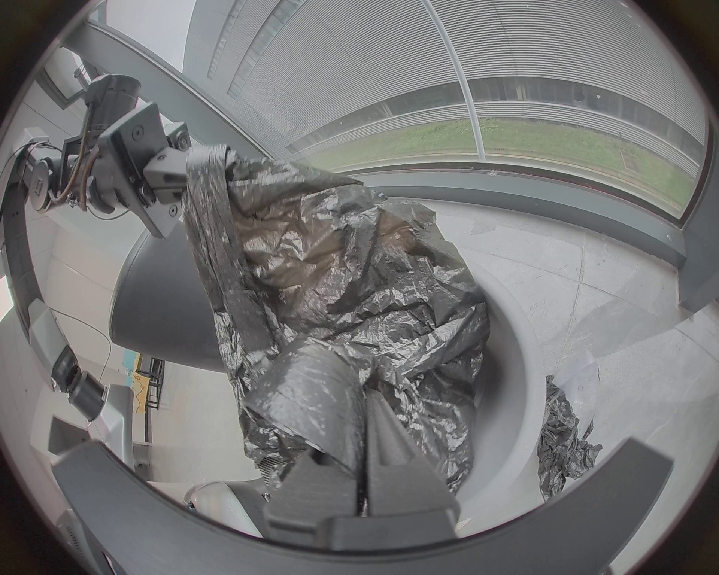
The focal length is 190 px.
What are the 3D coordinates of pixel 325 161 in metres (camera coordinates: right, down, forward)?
(-0.134, -0.508, 0.690)

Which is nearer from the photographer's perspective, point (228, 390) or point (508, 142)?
point (508, 142)

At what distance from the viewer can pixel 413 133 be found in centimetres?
41.0

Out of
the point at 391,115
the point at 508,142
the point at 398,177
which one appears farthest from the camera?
the point at 398,177

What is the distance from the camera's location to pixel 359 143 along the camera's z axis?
20.83 inches

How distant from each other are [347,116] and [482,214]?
1.480ft

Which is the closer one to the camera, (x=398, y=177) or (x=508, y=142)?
(x=508, y=142)

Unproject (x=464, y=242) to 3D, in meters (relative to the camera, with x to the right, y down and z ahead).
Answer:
(0.227, -0.098, 0.382)

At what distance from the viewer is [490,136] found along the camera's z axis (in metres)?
0.30

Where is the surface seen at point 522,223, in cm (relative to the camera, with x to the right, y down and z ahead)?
(34.1, -13.5, 31.9)

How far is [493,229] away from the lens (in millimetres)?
354

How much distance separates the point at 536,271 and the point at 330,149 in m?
0.72

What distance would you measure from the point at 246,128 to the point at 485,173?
38.55 inches

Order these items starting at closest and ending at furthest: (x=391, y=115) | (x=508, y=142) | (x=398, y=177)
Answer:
(x=508, y=142)
(x=391, y=115)
(x=398, y=177)

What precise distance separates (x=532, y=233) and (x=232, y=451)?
3.647 feet

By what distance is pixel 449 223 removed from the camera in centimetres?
42.1

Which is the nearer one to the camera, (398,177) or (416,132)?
(416,132)

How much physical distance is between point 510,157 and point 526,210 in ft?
0.44

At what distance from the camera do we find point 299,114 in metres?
0.50

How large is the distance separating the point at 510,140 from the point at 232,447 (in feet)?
4.01

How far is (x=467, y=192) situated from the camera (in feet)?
1.26

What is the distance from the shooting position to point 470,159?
15.39 inches

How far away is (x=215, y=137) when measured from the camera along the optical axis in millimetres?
607
